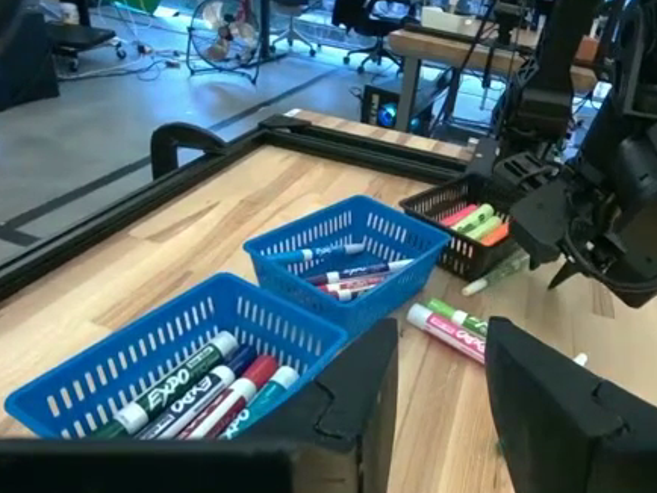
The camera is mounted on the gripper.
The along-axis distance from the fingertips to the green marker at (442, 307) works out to 28.8 cm.
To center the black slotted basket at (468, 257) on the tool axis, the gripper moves 5.5 cm right and 10.8 cm down.
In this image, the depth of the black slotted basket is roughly 47.8 cm.
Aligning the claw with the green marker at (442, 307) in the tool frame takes 2.6 cm right and 13.1 cm down.
